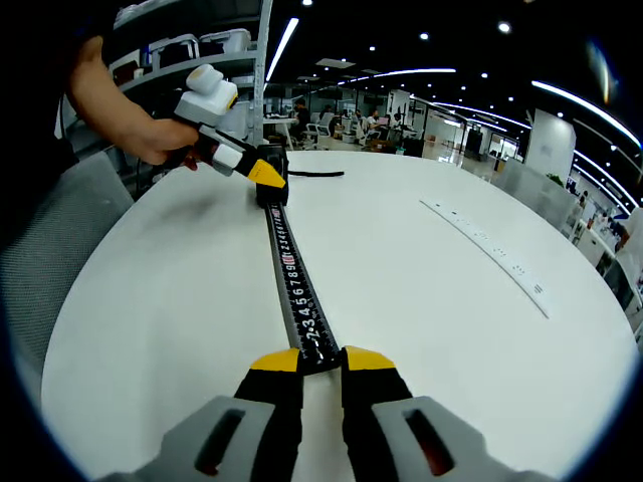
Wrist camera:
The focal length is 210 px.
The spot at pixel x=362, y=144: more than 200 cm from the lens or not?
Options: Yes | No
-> Yes
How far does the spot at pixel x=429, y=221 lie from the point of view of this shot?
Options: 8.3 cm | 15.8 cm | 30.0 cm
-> 30.0 cm
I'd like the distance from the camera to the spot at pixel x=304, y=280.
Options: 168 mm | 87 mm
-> 168 mm
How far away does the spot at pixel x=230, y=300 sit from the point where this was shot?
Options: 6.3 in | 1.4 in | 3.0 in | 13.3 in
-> 6.3 in
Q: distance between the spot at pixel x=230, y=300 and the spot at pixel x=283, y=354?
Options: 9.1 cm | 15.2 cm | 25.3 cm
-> 9.1 cm
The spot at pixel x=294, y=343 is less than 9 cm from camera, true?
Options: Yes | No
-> No
